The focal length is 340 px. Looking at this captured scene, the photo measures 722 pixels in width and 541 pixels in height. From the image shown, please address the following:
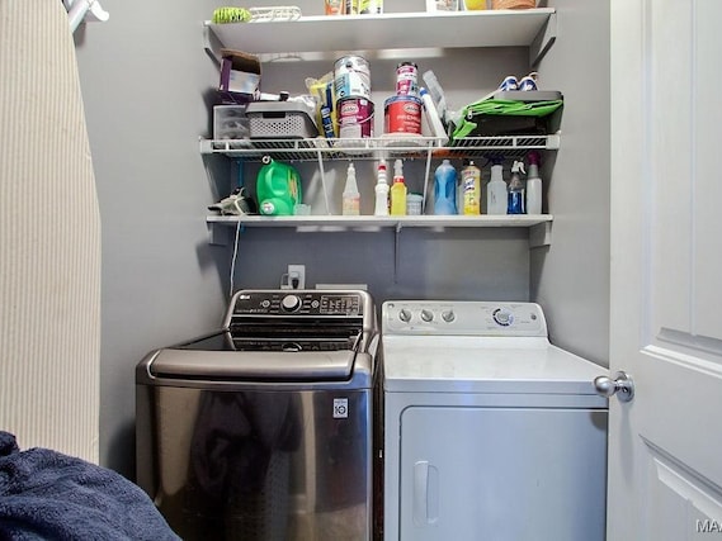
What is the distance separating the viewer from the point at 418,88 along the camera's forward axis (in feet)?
5.21

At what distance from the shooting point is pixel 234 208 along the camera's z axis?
1.60 meters

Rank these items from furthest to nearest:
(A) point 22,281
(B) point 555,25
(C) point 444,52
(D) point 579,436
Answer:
1. (C) point 444,52
2. (B) point 555,25
3. (D) point 579,436
4. (A) point 22,281

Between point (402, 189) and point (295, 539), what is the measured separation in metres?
1.37

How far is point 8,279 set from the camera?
2.11 feet

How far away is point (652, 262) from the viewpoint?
73cm

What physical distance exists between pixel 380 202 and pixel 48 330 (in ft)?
4.01

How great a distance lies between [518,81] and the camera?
65.4 inches

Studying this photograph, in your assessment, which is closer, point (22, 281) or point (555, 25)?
point (22, 281)

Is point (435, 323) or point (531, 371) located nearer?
point (531, 371)

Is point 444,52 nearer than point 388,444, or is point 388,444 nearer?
point 388,444

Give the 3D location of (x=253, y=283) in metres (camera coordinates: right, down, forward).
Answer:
(-0.58, 0.07, 1.84)

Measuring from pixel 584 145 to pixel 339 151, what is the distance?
102 centimetres

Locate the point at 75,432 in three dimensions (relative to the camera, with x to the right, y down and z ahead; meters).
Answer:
(-0.63, 0.36, 0.77)

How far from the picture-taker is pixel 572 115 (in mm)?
1263

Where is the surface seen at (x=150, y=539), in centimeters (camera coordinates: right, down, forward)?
(-29, 37, 47)

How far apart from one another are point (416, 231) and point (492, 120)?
619 millimetres

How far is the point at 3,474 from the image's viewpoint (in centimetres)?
43

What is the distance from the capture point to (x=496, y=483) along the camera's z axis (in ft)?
2.98

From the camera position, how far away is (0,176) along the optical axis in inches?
25.1

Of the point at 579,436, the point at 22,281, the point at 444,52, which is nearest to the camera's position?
the point at 22,281

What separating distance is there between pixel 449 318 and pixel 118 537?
1303 millimetres
